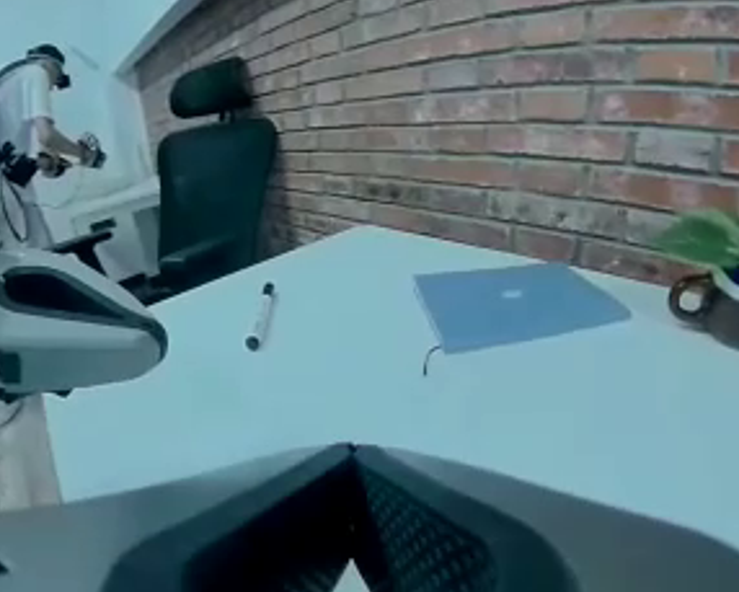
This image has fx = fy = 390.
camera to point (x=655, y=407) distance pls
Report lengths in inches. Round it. Looks like 11 in.
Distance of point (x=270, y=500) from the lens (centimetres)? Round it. It's roughly 8 cm from the lens.
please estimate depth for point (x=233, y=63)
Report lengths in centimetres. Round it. 108 cm, roughly.
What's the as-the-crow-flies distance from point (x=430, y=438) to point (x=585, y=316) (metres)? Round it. Roughly 0.24 m.
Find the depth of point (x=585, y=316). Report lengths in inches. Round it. The camera is 16 in from point (x=585, y=316).
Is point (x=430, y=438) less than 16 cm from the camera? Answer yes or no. No
